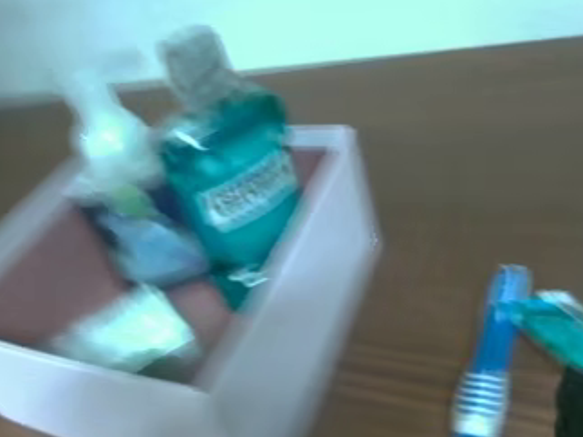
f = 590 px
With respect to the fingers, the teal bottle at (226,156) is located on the left.
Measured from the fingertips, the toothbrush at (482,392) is two hundred twenty-eight millimetres away.
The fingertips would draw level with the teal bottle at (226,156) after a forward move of two hundred twenty-three millimetres.
